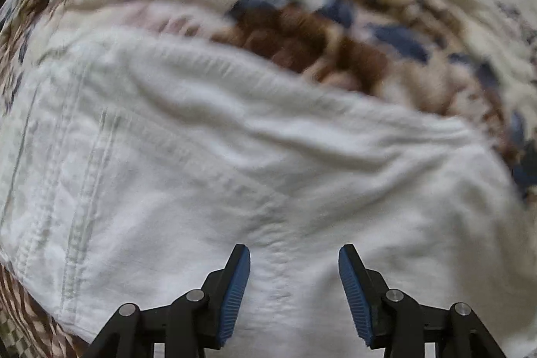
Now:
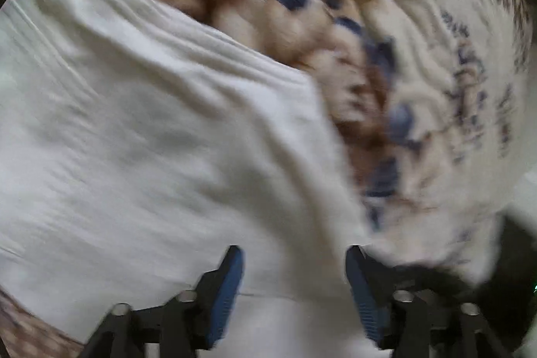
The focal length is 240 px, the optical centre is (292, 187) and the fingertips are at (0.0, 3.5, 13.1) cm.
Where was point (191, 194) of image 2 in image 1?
[396, 259]
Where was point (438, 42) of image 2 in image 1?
[508, 36]
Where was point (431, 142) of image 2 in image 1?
out of view
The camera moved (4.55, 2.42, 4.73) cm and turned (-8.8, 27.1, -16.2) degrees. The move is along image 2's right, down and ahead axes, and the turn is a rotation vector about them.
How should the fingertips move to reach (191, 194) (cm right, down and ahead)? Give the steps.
Match in image 1: (396, 259)
Lens distortion: too large to triangulate
Estimated depth ≈ 13.1 cm
Right of the camera ≈ -5.9 cm
Down from the camera ≈ 0.4 cm
From the fingertips = (right, down, depth) - fingertips = (-5.9, 0.4, 13.1) - (0.0, 3.5, 13.1) = (-5.9, -3.1, 0.0) cm
Is that point where the fingertips would close? no
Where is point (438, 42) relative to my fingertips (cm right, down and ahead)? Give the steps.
Match in image 1: (508, 36)
Lens distortion: too large to triangulate
Estimated depth ≈ 18.5 cm
Right of the camera ≈ 15.5 cm
Down from the camera ≈ -15.5 cm
From the fingertips = (right, down, depth) - fingertips = (15.5, -15.5, 18.5) - (0.0, 3.5, 13.1) = (15.5, -19.0, 5.4) cm
Is that point where the fingertips would close? no
